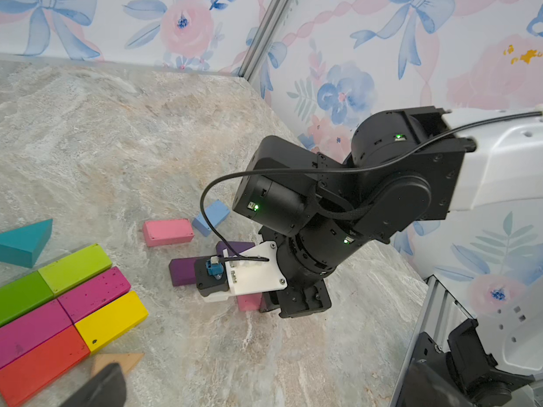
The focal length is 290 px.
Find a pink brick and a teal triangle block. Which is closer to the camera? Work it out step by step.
Pink brick: at (169, 232), depth ≈ 38.2 cm
Teal triangle block: at (16, 243), depth ≈ 27.2 cm
Compare the depths: 27.2 < 38.2
Answer: teal triangle block
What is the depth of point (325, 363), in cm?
40.6
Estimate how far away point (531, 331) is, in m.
0.33
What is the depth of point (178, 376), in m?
0.30
